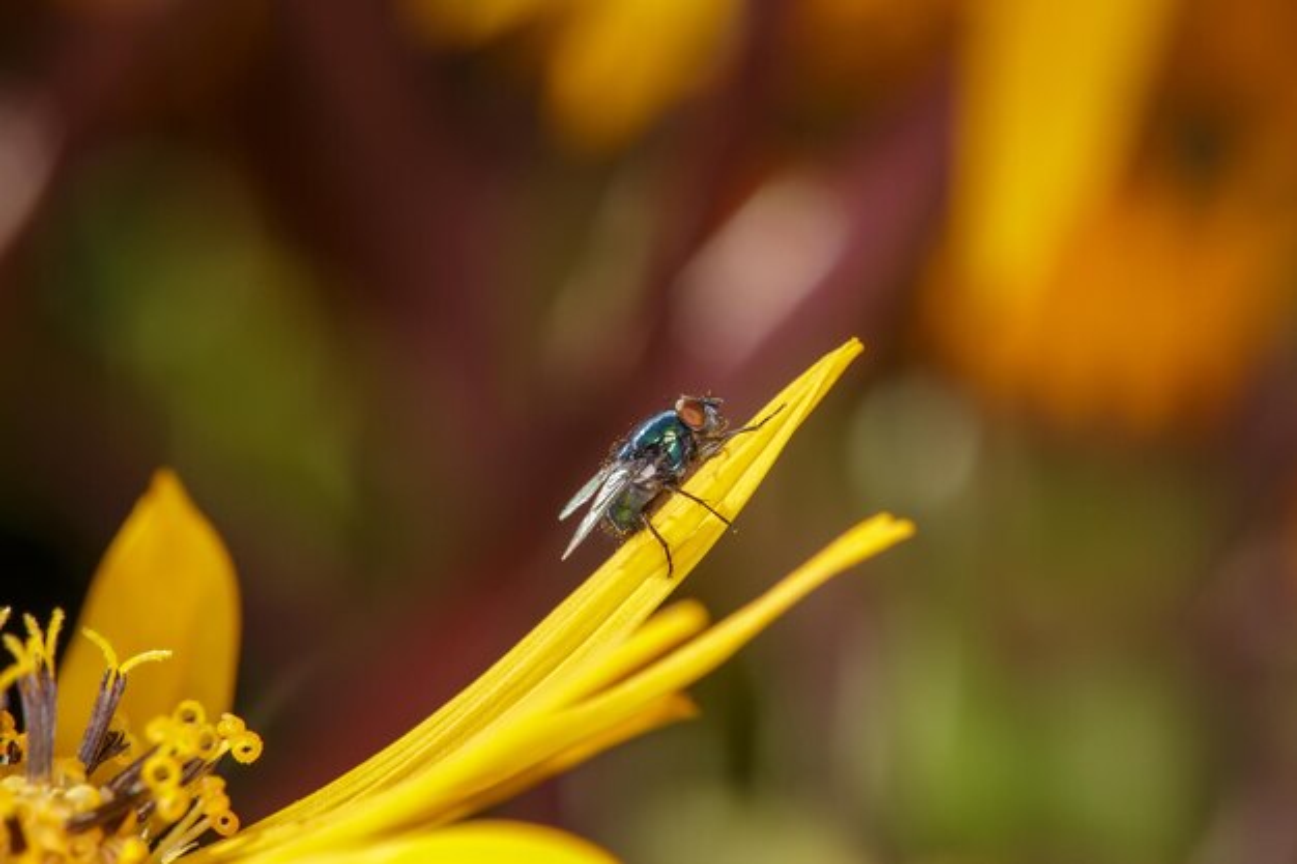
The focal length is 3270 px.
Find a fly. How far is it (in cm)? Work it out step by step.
Pixel: (653, 469)
Edges: (564, 552), (782, 407)
Size in pixels = sqrt((782 - 564)^2 + (552 - 407)^2) = 262 px
Actual size ≈ 1.1 cm
Depth = focal length * actual size / size in pixels = 3270 * 1.1 / 262 = 13.7 cm
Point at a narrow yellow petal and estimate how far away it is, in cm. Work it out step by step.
Pixel: (597, 601)
Edges: (245, 833), (862, 349)
Size in pixels = sqrt((862 - 245)^2 + (833 - 349)^2) = 784 px
Actual size ≈ 3.2 cm
Depth = focal length * actual size / size in pixels = 3270 * 3.2 / 784 = 13.3 cm
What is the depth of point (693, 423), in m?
0.14
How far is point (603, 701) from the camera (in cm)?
11.6
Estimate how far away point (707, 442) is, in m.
0.14
